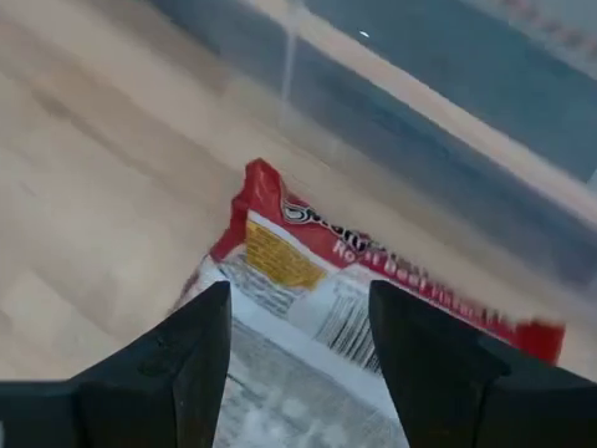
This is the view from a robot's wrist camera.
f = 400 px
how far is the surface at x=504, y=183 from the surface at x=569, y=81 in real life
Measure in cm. 5.5 centimeters
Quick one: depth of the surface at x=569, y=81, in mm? 189 millimeters
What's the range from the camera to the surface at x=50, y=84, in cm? 19.3 centimeters
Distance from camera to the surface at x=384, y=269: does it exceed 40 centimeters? nope
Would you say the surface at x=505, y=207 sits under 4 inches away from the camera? nope
